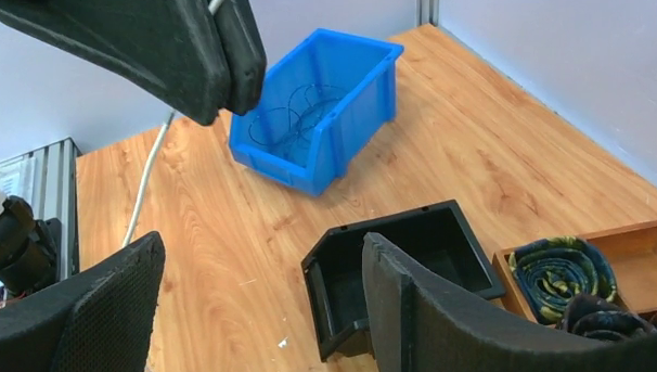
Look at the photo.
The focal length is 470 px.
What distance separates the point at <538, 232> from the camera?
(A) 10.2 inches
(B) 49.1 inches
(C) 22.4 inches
(C) 22.4 inches
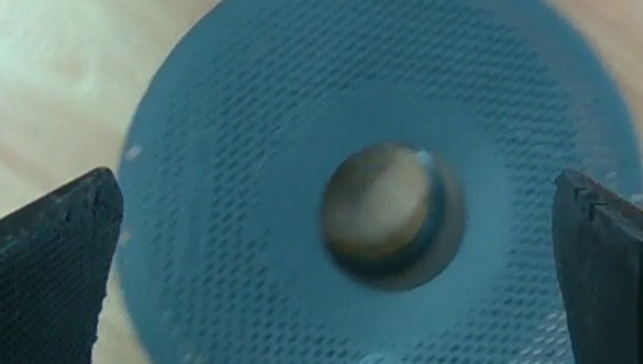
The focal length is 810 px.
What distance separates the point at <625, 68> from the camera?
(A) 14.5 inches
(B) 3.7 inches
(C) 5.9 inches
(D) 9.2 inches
(A) 14.5 inches
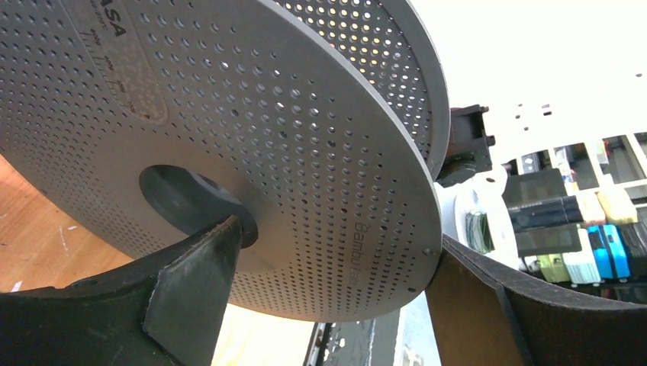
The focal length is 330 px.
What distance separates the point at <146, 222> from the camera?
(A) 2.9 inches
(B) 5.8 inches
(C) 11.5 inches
(B) 5.8 inches
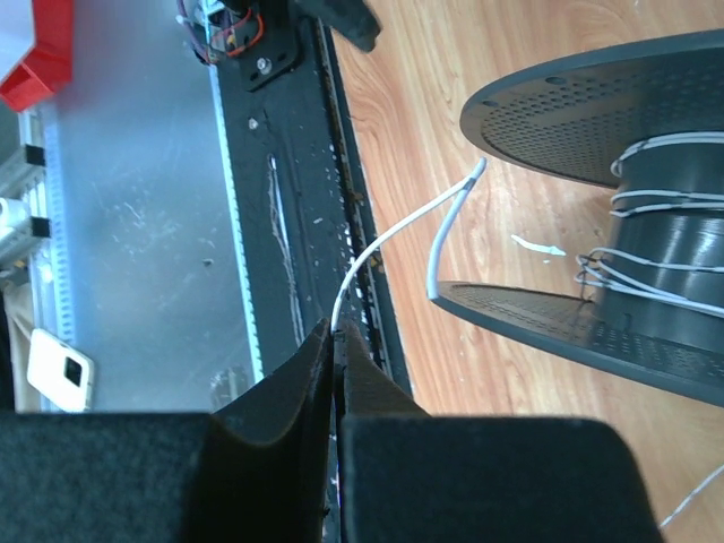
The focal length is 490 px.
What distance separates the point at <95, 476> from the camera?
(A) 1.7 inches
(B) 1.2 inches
(B) 1.2 inches
